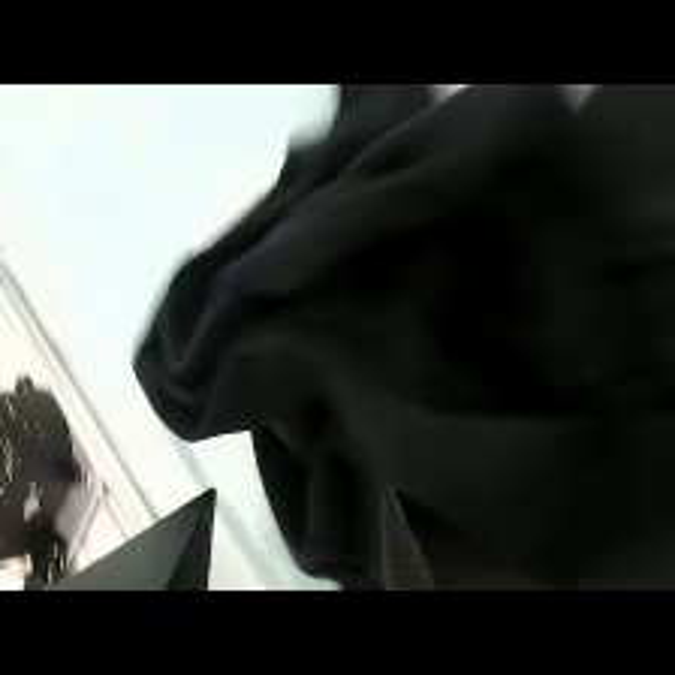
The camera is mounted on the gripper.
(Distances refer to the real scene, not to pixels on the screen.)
dist the spot at pixel (399, 513) to the spot at pixel (390, 525): 1cm
d(the spot at pixel (152, 546), the spot at pixel (134, 308)): 37cm
the spot at pixel (134, 308) distance from lens: 50cm
the spot at pixel (236, 534) camera depth: 44cm
estimated 3D distance, the spot at pixel (131, 408) to the spot at pixel (266, 522): 16cm
the spot at pixel (399, 513) depth: 17cm
depth of the spot at pixel (131, 408): 52cm
depth to the spot at pixel (152, 546): 15cm
